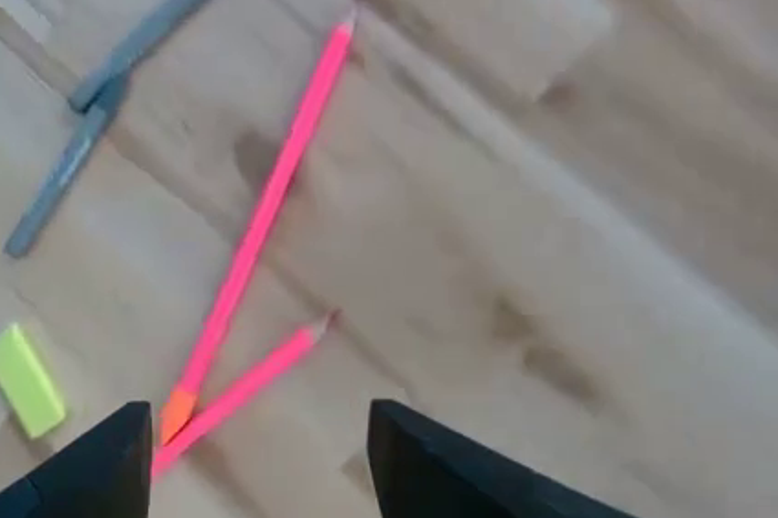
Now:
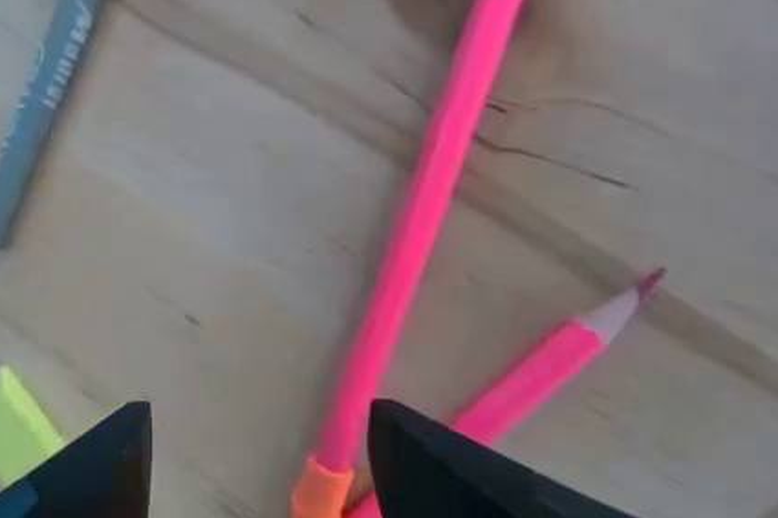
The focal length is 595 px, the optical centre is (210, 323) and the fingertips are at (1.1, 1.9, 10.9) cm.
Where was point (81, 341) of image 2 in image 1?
[61, 313]
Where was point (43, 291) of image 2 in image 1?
[43, 283]
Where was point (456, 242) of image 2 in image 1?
[257, 283]
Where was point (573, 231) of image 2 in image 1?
[307, 288]
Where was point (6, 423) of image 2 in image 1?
[11, 358]
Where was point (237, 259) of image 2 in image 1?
[149, 278]
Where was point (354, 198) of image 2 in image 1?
[210, 257]
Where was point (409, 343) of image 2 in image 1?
[231, 331]
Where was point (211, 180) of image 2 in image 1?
[141, 237]
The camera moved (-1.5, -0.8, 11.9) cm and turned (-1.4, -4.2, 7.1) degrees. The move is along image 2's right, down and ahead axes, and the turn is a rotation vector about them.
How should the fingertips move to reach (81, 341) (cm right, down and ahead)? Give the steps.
Match in image 1: (61, 313)
Lens distortion: small, but the point shifts too little to triangulate reliably
Depth by eye ≈ 14.6 cm
Right of the camera = (x − centre x) × depth / focal length = (81 − 210) × 14.6 / 595 = -3.2 cm
Down from the camera = (y − centre y) × depth / focal length = (341 − 323) × 14.6 / 595 = 0.4 cm
From the fingertips = (right, down, depth) − fingertips = (-3.2, 0.4, 14.6) − (1.1, 1.9, 10.9) = (-4.3, -1.5, 3.7) cm
Between the fingers? no
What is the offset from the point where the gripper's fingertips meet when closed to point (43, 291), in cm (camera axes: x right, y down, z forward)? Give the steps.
Match in image 1: (43, 283)
Lens distortion: small
Without the rotation = (43, 283) rotated by (1.4, 4.2, -7.1) degrees = (84, 287)
Disparity in x = 84 − 43 = 41 px
Pixels from centre = 84 − 210 = -126 px
Depth = (focal length × move right − pixels from centre × move ahead) / disparity = (595 × (-1.5) − (-126) × 11.9) / 41 = (-892.5 − (-1499.4)) / 41 = 606.9 / 41 = 14.8 cm
Right of the camera = (x − centre x) × depth / focal length = (43 − 210) × 14.8 / 595 = -4.2 cm
Down from the camera = (y − centre y) × depth / focal length = (291 − 323) × 14.8 / 595 = -0.8 cm
From the fingertips = (right, down, depth) − fingertips = (-4.2, -0.8, 14.8) − (1.1, 1.9, 10.9) = (-5.3, -2.7, 3.9) cm
Between the fingers? no
